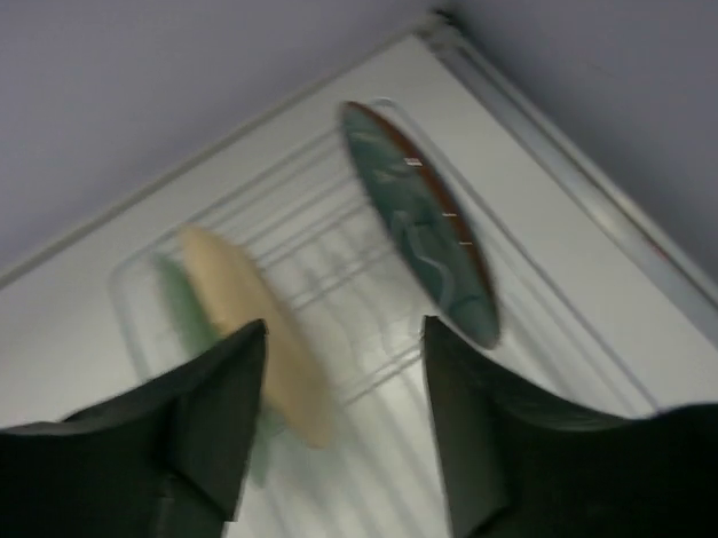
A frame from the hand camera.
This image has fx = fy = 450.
Pixel (211, 176) or pixel (506, 194): which one is nearer the camera?
Answer: pixel (506, 194)
How far away does pixel (441, 488) sit from the point where this was shot?
Answer: approx. 0.377 m
What depth does the camera see pixel (426, 17) at?
Answer: approx. 0.573 m
If you measured straight from pixel (441, 488) to pixel (660, 78) with a ruler, what would you get?
Answer: approx. 0.365 m
How far apart are pixel (426, 17) and pixel (526, 306) in real space, point to point?
Answer: approx. 0.391 m
What's the camera's distance to pixel (526, 306)?
Answer: approx. 0.424 m
Estimate the distance from the camera to pixel (660, 78).
Answer: approx. 0.336 m
